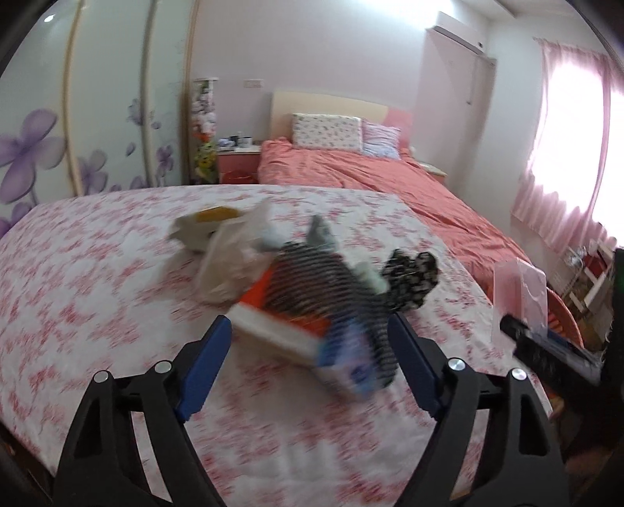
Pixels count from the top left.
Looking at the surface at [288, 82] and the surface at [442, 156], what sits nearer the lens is the surface at [288, 82].
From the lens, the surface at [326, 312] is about 19cm away.
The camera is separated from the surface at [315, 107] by 204cm.
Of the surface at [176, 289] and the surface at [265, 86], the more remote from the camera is the surface at [265, 86].
